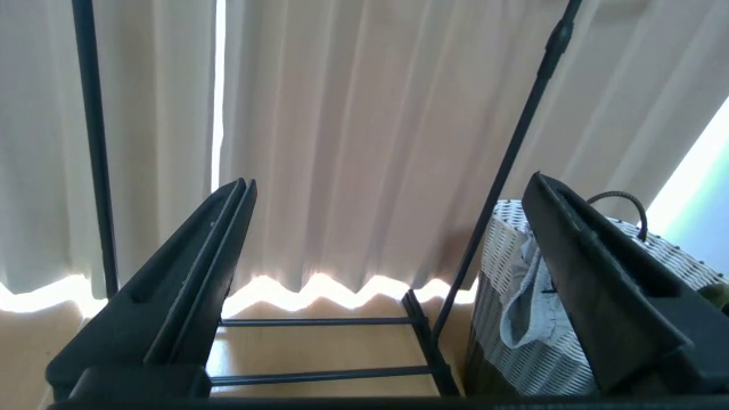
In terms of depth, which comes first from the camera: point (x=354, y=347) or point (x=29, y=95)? point (x=29, y=95)
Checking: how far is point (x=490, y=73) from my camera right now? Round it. about 87 centimetres
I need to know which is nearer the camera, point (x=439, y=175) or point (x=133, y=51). point (x=133, y=51)
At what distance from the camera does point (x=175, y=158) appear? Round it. about 81 centimetres
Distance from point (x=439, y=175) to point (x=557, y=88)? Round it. about 36 centimetres
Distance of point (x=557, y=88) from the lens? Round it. about 92 centimetres
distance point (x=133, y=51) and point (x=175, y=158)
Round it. about 22 centimetres
